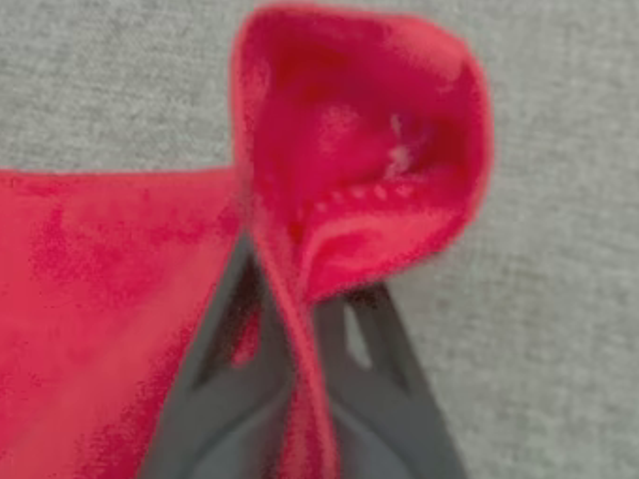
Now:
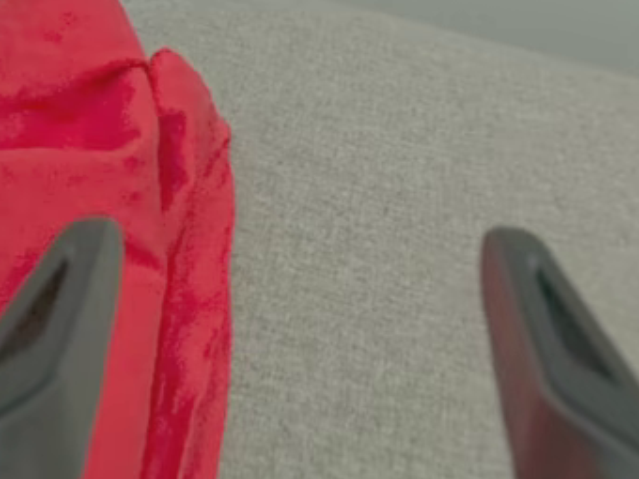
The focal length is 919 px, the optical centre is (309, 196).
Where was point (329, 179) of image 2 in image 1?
out of view
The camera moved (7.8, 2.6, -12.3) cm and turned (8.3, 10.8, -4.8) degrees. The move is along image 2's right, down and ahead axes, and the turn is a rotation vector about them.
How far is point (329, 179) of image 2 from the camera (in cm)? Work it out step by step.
In image 1: out of view, so can't triangulate
Depth by eye ≈ 28.7 cm
